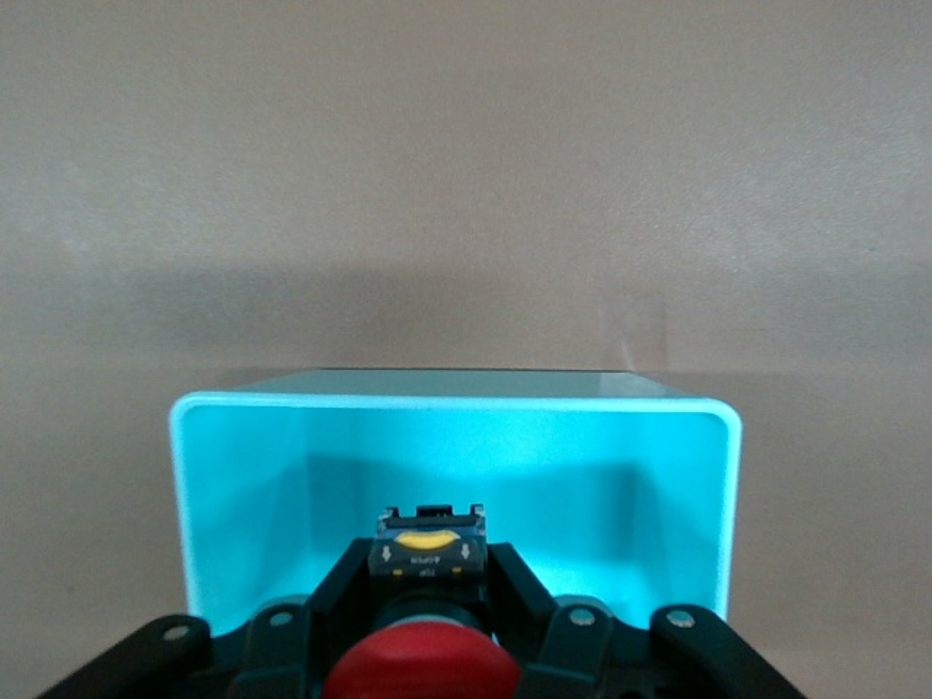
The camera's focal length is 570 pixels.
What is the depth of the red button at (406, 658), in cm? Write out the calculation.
Actual size ≈ 3.1 cm
Edges: (341, 658), (513, 658)
Size in the image = 513 − 341 = 172 px
Depth = focal length × actual size ÷ size in the image = 570 × 3.1 ÷ 172 = 10.3 cm
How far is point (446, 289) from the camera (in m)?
0.210
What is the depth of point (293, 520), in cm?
21.3
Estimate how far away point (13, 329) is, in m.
0.224
